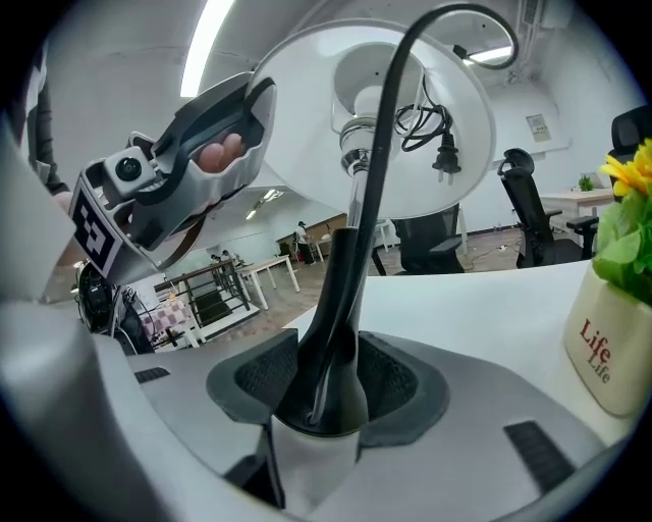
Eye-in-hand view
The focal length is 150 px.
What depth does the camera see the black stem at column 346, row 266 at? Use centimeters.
Maybe 9 centimeters.
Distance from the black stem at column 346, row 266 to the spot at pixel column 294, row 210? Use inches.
It comes to 205 inches.
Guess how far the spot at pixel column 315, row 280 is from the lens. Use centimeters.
About 341 centimeters.
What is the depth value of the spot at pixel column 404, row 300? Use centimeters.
Maybe 27 centimeters.
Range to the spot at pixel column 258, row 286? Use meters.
The depth is 2.46 meters.
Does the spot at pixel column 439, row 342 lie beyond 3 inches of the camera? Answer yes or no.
yes
